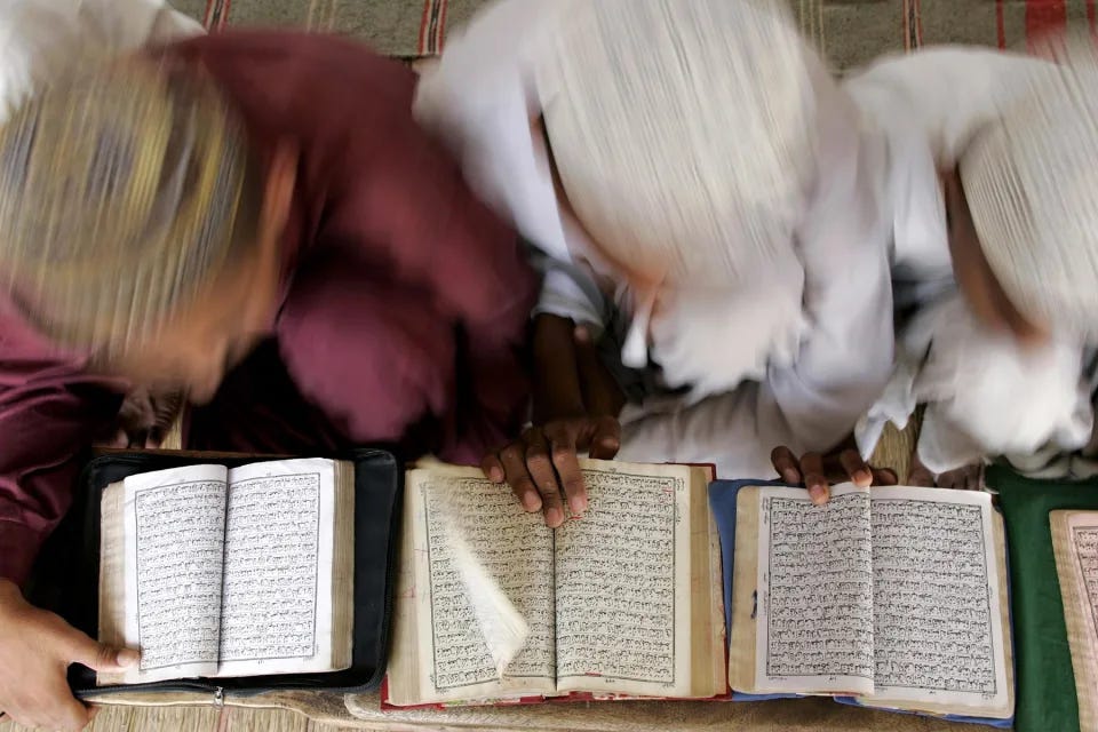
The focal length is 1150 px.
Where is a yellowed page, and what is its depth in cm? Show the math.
Location: (451, 603)
Opposite edges: (469, 699), (471, 468)
Span in the image = √((471 − 469)² + (699 − 468)²) = 231 px
Actual span ≈ 23.3 cm
Distance from the camera = focal length × actual span / span in the image = 1150 × 23.3 / 231 = 116.0 cm
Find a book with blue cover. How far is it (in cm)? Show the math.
Location: (868, 598)
Opposite edges: (722, 553), (1010, 639)
Span in the image = √((1010 − 722)² + (639 − 553)²) = 301 px
Actual span ≈ 30.5 cm
Distance from the camera = focal length × actual span / span in the image = 1150 × 30.5 / 301 = 116.5 cm
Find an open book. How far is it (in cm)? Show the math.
Location: (561, 589)
Opposite edges: (398, 598), (718, 580)
Span in the image = √((718 − 398)² + (598 − 580)²) = 321 px
Actual span ≈ 32.5 cm
Distance from the camera = focal length × actual span / span in the image = 1150 × 32.5 / 321 = 116.4 cm
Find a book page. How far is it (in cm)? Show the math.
Location: (627, 582)
Opposite edges: (618, 692), (634, 466)
Span in the image = √((634 − 618)² + (692 − 466)²) = 227 px
Actual span ≈ 23.1 cm
Distance from the camera = focal length × actual span / span in the image = 1150 × 23.1 / 227 = 117.0 cm
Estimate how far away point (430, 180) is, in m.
1.006
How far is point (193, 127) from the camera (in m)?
0.849
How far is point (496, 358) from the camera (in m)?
1.325
